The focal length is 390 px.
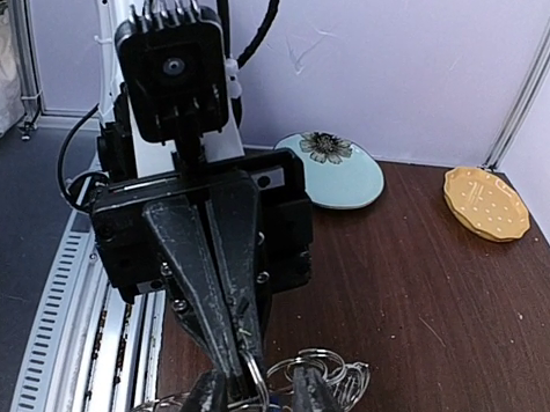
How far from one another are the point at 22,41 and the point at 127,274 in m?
0.619

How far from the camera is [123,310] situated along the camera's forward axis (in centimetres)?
43.7

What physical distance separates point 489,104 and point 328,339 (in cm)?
62.2

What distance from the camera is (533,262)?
2.002 ft

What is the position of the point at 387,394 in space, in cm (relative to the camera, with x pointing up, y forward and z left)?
(-22.3, 41.7, -13.3)

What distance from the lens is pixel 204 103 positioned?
0.136m

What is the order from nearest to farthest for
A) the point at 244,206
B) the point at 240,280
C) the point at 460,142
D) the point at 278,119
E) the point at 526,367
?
the point at 240,280 → the point at 244,206 → the point at 526,367 → the point at 278,119 → the point at 460,142

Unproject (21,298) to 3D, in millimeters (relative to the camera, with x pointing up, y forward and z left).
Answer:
(-121, 410, 312)

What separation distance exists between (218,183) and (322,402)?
4.02 inches

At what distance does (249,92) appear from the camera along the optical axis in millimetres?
699

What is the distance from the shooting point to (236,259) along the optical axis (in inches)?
5.28

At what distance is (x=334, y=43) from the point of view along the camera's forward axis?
2.113 ft

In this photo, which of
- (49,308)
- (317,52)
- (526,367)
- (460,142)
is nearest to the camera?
(49,308)

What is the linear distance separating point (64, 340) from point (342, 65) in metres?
0.617

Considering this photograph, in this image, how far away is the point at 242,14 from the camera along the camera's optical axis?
597mm

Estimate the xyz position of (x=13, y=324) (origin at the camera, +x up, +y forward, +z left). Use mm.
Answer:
(-149, 383, 308)

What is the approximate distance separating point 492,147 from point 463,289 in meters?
0.454

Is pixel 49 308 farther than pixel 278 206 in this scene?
Yes

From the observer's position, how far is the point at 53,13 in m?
0.539

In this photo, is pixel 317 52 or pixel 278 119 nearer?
pixel 317 52

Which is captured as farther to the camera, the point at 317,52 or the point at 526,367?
the point at 317,52

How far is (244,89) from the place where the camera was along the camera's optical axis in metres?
0.696

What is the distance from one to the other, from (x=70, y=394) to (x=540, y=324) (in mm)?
658
